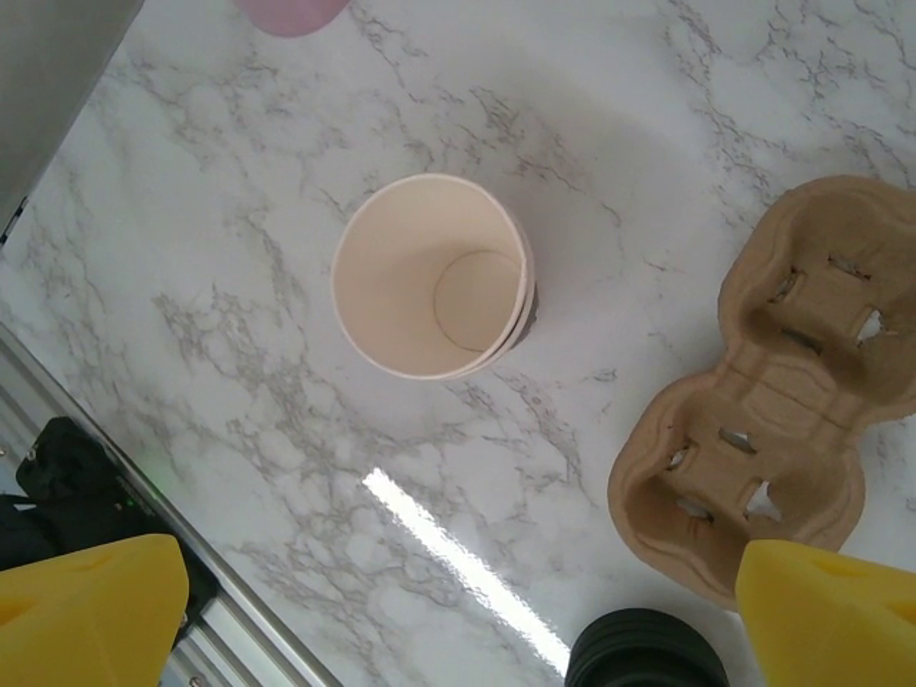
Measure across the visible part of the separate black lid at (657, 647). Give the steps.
Actual size ≈ 7.4 cm
Opposite edges: (573, 647), (712, 647)
Apparent size = 712 - 573 = 139 px
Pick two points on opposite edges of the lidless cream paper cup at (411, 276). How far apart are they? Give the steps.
Actual size ≈ 9.0 cm
Opposite edges: (332, 276), (536, 276)
Apparent size = 536 - 332 = 204 px
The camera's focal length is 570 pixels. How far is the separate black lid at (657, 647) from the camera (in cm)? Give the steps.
Depth = focal length * actual size / apparent size = 570 * 7.4 / 139 = 30.3 cm
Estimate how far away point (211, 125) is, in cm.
42.4
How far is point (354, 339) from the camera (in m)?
0.246
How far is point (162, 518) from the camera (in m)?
0.427
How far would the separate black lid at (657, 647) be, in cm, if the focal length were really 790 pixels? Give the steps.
Depth = focal length * actual size / apparent size = 790 * 7.4 / 139 = 42.1 cm
